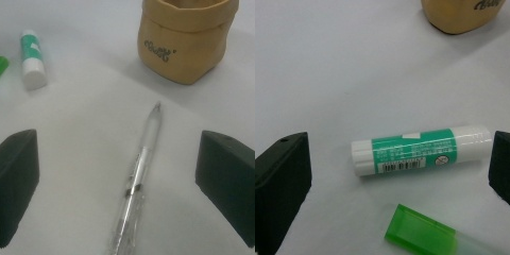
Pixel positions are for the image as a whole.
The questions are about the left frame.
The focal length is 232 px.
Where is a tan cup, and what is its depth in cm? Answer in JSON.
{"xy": [186, 37], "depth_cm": 18.8}
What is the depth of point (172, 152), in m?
0.19
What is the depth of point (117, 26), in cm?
31.4
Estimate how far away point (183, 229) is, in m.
0.15
